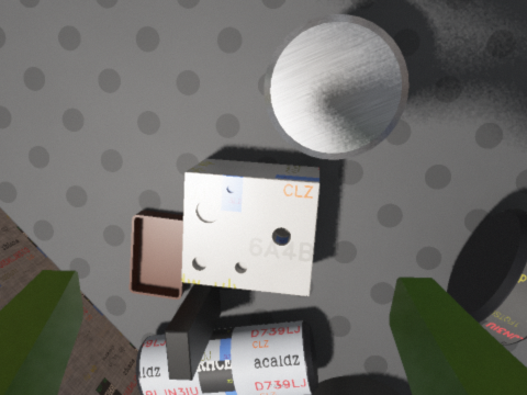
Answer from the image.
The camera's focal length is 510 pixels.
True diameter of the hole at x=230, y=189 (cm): 0.6
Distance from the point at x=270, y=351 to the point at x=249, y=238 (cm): 9.2
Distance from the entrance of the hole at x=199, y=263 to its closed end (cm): 0.6
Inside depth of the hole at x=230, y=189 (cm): 0.3
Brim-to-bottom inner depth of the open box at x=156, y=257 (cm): 1.4
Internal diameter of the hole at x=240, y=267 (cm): 0.9
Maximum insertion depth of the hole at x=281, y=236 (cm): 2.2
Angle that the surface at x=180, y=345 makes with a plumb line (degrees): 90
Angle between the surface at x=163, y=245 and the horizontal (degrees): 0
